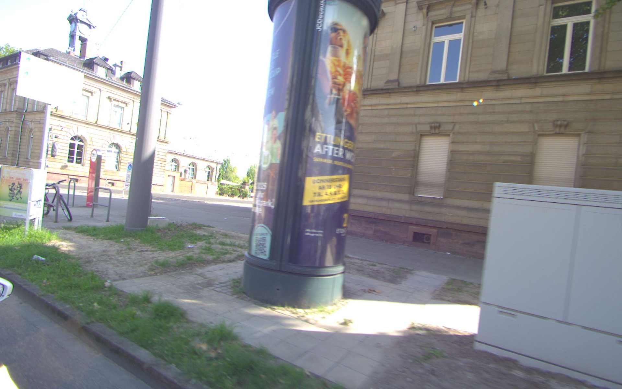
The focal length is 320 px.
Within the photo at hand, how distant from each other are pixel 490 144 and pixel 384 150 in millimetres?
3459

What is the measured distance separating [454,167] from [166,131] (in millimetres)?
36407

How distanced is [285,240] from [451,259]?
677cm

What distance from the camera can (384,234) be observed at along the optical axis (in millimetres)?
11652

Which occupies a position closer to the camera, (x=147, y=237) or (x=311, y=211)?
(x=311, y=211)

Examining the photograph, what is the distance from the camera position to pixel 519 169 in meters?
9.70

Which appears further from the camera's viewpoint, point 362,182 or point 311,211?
point 362,182

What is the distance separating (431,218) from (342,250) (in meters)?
7.32

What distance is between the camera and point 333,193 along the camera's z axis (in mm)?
4275

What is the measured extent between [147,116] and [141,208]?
2020 millimetres

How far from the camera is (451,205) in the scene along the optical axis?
419 inches

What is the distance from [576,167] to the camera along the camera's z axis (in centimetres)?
922

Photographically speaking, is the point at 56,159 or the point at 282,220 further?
the point at 56,159

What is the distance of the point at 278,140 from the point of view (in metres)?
4.29

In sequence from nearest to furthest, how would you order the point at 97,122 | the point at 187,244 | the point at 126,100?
the point at 187,244 < the point at 97,122 < the point at 126,100

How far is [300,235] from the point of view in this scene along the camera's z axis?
4109 millimetres

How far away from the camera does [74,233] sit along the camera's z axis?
675cm

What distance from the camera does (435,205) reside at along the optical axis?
10.9m

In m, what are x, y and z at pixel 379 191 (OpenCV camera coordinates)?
(2.50, -0.44, 11.95)

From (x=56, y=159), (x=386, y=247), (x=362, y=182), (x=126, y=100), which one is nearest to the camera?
(x=386, y=247)

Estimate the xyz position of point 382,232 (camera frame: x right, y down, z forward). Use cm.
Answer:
(256, 103, 1170)

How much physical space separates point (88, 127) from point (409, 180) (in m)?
33.0

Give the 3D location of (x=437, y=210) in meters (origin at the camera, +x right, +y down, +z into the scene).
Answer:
(4.23, 0.24, 10.83)
